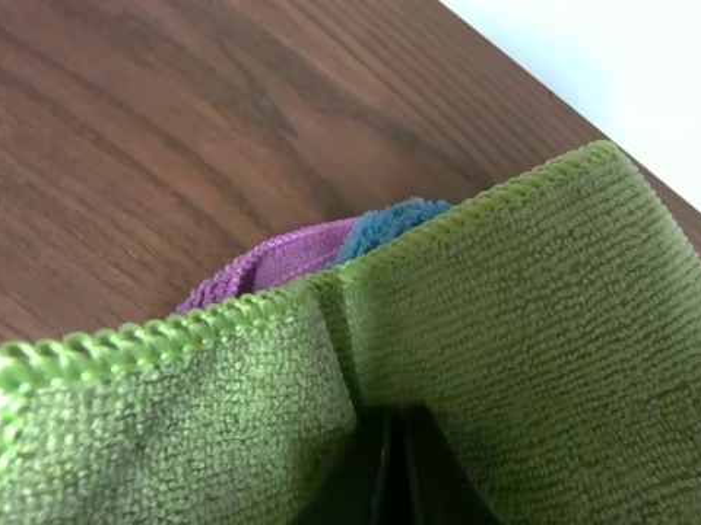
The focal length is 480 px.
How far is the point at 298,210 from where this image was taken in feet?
0.585

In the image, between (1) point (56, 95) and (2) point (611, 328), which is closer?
(2) point (611, 328)

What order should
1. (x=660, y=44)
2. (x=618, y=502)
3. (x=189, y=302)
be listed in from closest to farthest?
(x=618, y=502)
(x=189, y=302)
(x=660, y=44)

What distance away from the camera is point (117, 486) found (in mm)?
67

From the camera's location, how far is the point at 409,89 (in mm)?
205

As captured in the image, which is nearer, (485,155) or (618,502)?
(618,502)

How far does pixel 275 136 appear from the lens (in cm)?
18.5

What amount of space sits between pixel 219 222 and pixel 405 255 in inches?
4.05

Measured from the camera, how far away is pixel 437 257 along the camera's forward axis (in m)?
0.083

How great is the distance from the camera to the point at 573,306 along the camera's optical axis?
0.254 ft

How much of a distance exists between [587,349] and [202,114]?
0.157 metres

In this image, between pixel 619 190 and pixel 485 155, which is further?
pixel 485 155

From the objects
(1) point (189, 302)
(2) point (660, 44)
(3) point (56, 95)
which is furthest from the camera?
(2) point (660, 44)

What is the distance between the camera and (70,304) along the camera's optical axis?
15.3 cm

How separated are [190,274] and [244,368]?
0.309ft

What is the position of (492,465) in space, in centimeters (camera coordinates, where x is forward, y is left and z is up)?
(7.9, -2.4, -3.5)

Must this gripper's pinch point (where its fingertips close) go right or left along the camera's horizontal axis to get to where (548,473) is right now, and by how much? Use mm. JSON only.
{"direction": "right", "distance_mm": 25}

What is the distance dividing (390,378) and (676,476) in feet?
0.162

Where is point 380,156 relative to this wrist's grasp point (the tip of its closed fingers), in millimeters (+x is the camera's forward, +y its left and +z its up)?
(97, -4, 77)

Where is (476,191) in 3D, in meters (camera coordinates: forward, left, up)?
(0.199, -0.054, 0.030)

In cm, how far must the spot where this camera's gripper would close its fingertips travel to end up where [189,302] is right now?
8.1

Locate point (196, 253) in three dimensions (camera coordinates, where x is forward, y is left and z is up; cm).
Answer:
(16.6, 5.2, 0.3)

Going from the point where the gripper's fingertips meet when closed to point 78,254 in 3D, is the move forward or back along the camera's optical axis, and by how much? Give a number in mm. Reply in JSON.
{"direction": "forward", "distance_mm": 63}

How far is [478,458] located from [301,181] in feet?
0.418

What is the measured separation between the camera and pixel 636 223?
7.8cm

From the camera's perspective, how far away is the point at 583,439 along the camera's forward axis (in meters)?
0.075
